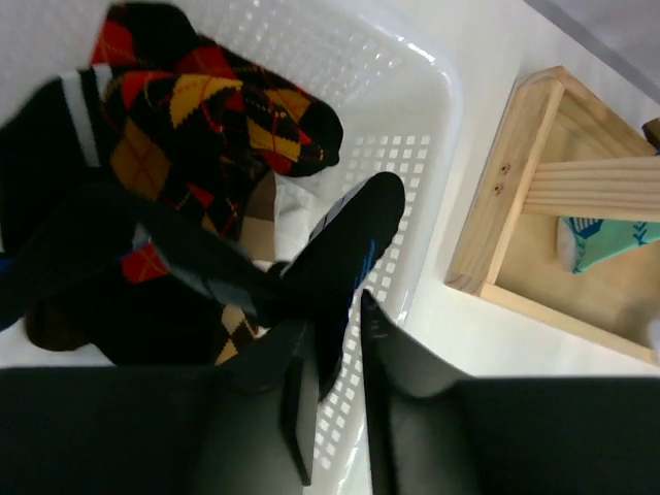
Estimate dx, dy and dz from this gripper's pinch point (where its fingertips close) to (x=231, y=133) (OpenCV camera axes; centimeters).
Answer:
(-6.3, -8.8, 9.1)

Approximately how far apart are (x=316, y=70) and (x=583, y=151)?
36.3 centimetres

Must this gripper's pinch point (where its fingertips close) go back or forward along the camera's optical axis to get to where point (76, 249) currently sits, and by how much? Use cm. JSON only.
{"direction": "forward", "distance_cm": 3.7}

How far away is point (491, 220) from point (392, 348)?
334mm

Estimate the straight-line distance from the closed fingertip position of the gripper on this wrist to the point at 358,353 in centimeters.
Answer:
15.2

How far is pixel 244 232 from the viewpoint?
0.945 feet

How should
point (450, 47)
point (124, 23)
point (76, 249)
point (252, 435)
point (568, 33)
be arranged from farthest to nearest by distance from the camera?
point (568, 33) > point (450, 47) > point (124, 23) > point (76, 249) > point (252, 435)

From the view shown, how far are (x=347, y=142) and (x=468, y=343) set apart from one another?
0.861 feet

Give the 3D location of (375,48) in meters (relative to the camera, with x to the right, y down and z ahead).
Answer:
(0.026, -0.129, 0.260)

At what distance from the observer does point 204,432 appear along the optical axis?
33 millimetres

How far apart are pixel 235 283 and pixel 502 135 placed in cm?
36.6

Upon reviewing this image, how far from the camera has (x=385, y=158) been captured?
309 mm

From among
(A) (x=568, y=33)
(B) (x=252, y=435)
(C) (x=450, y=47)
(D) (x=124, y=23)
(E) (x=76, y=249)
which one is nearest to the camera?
(B) (x=252, y=435)

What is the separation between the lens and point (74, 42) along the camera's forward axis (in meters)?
0.237

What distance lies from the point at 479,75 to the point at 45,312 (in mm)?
424

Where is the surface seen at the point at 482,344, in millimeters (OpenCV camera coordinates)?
(167, 110, 456)

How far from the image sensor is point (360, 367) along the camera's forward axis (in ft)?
0.934

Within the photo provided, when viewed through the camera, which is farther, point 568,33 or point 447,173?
point 568,33

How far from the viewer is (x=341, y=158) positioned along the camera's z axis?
13.49 inches

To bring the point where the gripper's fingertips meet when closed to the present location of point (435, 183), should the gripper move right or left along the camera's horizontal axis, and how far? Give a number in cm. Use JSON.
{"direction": "right", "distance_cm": 6.7}

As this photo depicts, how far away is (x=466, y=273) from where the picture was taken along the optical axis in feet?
1.305

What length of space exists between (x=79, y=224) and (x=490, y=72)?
39.9cm

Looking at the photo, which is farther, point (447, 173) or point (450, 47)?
point (450, 47)

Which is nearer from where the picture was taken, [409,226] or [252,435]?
[252,435]

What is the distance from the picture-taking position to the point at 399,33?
25.0cm

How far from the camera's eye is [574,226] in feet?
1.465

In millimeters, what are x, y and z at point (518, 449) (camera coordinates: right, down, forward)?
(14, 15, 30)
